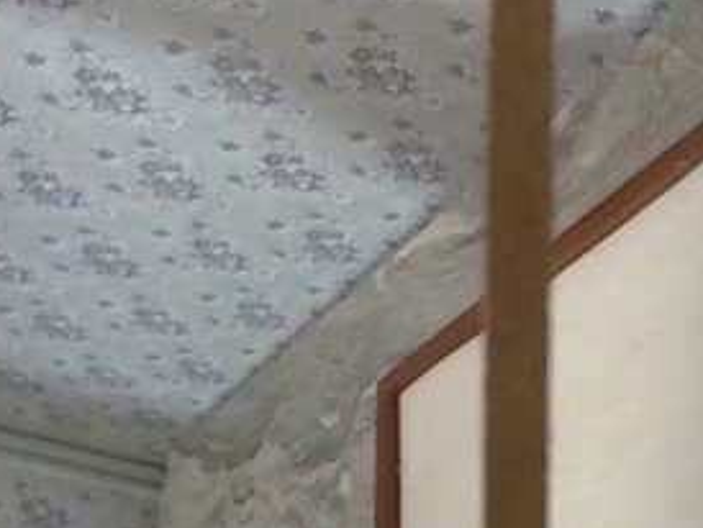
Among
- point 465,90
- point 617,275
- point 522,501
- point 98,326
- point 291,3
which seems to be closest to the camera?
point 522,501

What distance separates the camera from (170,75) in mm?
652

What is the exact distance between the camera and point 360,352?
2.469 ft

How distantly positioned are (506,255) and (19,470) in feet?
3.456

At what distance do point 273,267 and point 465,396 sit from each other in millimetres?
255

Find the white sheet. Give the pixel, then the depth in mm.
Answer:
(681, 470), 428 mm

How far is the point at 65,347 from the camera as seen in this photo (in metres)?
0.922

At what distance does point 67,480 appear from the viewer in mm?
1053

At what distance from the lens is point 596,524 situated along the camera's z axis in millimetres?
463

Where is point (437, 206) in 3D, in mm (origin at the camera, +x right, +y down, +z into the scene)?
(63, -41, 726)

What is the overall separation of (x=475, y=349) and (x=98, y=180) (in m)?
0.305

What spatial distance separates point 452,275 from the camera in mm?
670

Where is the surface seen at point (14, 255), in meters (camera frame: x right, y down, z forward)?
(-0.255, -0.006, 0.816)

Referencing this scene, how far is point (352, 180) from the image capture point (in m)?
0.718

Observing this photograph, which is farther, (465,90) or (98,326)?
(98,326)

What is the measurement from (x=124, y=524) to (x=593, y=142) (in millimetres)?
695

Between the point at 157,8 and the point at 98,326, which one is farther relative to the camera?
the point at 98,326

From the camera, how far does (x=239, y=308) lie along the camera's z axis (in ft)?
2.810
